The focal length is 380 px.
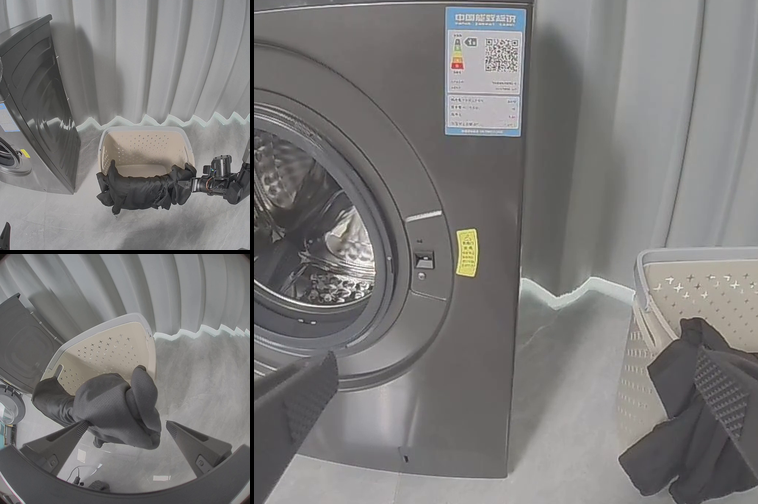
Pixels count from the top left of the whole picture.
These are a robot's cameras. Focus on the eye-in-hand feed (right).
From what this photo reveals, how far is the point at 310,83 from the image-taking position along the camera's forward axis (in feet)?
1.023

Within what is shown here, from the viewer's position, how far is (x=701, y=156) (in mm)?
935

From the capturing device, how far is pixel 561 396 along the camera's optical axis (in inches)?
32.74

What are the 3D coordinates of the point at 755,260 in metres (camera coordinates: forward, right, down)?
(0.670, 0.482, 0.035)

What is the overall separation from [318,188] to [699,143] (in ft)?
3.039

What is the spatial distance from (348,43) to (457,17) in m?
0.101

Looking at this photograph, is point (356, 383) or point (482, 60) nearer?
point (482, 60)

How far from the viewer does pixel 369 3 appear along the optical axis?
0.265 m

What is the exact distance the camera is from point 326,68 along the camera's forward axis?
0.301 meters

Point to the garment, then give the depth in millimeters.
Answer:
(683, 444), 485 millimeters

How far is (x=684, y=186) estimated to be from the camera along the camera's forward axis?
0.995 meters

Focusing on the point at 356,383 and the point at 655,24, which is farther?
the point at 655,24

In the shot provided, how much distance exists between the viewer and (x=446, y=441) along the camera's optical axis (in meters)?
0.582

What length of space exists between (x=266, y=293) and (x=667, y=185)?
0.910 m

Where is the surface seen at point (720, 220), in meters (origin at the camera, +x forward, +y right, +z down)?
(0.991, 0.602, -0.068)

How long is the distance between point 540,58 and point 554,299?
26.32 inches

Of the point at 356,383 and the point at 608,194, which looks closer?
the point at 356,383

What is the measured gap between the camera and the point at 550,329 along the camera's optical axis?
101.8 cm
